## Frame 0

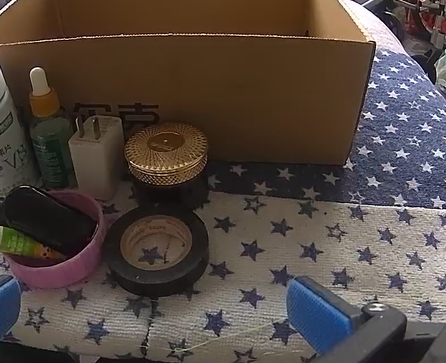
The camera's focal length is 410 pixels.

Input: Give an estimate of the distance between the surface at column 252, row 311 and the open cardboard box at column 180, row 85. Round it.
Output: about 0.16 m
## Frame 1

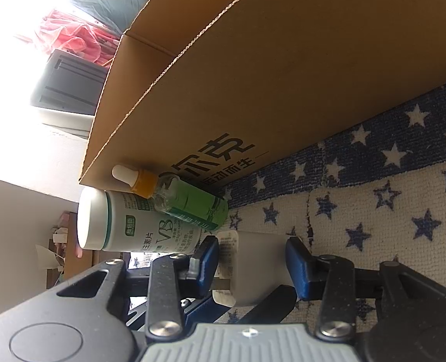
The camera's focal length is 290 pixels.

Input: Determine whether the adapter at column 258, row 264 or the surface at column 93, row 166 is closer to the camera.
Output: the adapter at column 258, row 264
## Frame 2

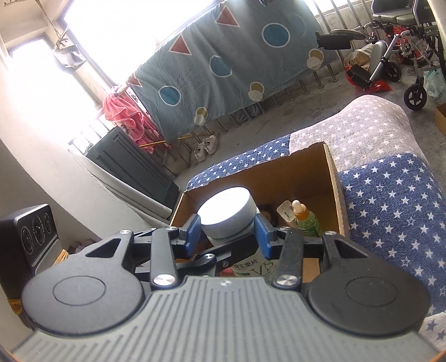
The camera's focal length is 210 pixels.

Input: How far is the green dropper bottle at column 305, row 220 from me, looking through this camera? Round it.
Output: about 0.28 m
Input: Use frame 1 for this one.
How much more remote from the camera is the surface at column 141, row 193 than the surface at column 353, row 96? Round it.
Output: about 0.08 m
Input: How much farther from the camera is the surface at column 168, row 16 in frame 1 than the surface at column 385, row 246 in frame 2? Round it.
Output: 0.09 m
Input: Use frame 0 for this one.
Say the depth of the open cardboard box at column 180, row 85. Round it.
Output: about 0.29 m
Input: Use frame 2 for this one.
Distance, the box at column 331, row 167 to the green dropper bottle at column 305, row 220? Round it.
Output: about 0.08 m
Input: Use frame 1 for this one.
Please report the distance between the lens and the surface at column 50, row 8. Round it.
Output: about 1.57 m
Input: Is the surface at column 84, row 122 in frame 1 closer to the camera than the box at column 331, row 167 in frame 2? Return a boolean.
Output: false
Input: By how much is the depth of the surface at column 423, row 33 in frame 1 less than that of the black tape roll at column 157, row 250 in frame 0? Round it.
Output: 0.18 m
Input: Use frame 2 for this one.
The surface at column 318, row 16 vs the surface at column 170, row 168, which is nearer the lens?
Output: the surface at column 318, row 16
